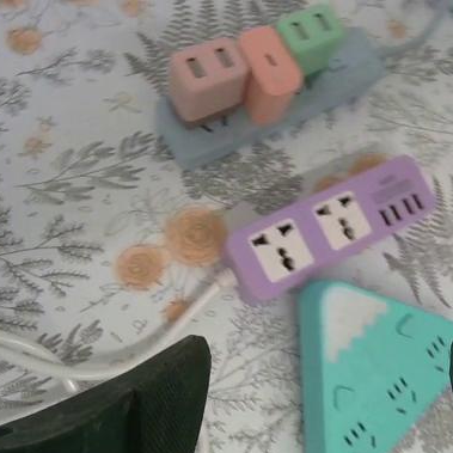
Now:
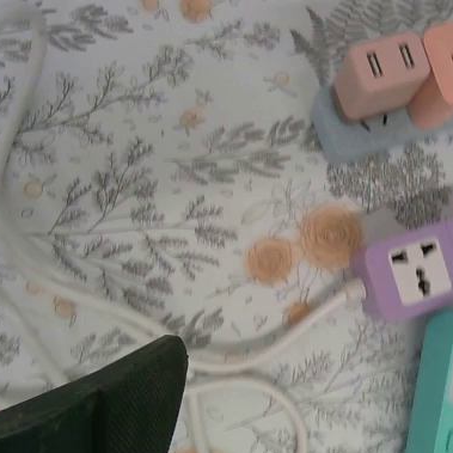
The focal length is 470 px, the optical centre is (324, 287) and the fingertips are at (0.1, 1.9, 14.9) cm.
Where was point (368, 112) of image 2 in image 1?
[203, 113]
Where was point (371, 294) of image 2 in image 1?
[241, 280]
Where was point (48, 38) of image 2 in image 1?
out of view
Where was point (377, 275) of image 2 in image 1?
[242, 260]
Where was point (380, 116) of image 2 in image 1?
[218, 117]
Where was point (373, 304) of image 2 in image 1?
[245, 289]
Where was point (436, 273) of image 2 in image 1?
[298, 250]
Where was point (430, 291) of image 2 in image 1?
[295, 266]
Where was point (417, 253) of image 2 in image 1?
[276, 235]
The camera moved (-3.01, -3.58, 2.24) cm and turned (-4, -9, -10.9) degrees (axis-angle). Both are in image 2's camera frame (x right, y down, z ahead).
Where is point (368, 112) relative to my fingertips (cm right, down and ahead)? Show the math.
In image 1: (203, 113)
Lens distortion: small
With the camera's turn undone = (203, 113) rotated by (4, 9, 10.9) degrees = (315, 66)
Parallax in x = 315 - 368 = -53 px
Pixels from centre = 315 - 324 = -9 px
Depth = (focal length × move right - pixels from centre × move ahead) / parallax = (470 × (-3.01) - (-9) × 2.24) / (-53) = (-1414.7 - (-20.16)) / (-53) = -1394.54 / (-53) = 26.3 cm
Right of the camera ≈ 2.5 cm
Down from the camera ≈ -9.9 cm
From the fingertips = (right, down, depth) - fingertips = (2.5, -9.9, 26.3) - (0.1, 1.9, 14.9) = (2.4, -11.8, 11.4) cm
If I closed now, would that point be between the fingertips? no
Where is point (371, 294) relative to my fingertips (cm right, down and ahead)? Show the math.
In image 1: (241, 280)
Lens distortion: small
With the camera's turn undone = (241, 280) rotated by (4, 9, 10.9) degrees = (321, 239)
Parallax in y = 239 - 294 = -55 px
Pixels from centre = 239 - 287 = -48 px
Depth = (focal length × move down - pixels from centre × move ahead) / parallax = (470 × (-3.58) - (-48) × 2.24) / (-55) = (-1682.6 - (-107.52)) / (-55) = -1575.08 / (-55) = 28.6 cm
Right of the camera = (x - centre x) × depth / focal length = (371 - 324) × 28.6 / 470 = 2.9 cm
Down from the camera = (y - centre y) × depth / focal length = (294 - 287) × 28.6 / 470 = 0.4 cm
From the fingertips = (right, down, depth) - fingertips = (2.9, 0.4, 28.6) - (0.1, 1.9, 14.9) = (2.8, -1.5, 13.7) cm
If I closed now, would that point be between the fingertips? no
